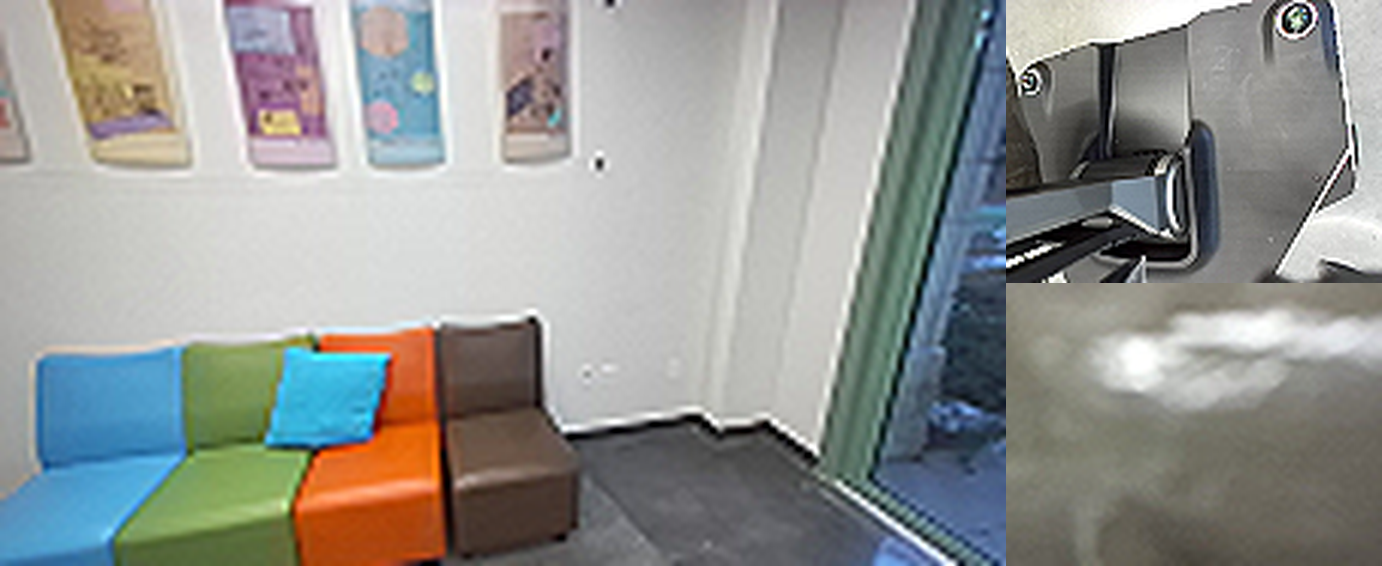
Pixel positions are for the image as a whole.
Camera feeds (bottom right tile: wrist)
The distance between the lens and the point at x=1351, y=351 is 10.6 centimeters.
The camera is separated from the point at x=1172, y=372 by 10.3 centimeters.
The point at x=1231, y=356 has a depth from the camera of 10.8 centimeters.
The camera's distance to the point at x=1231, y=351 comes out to 10.8 centimeters.
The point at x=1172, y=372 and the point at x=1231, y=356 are 1.4 centimeters apart.
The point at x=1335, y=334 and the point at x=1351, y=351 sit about 0.5 centimeters from each other.
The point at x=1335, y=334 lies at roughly 10.7 centimeters from the camera.
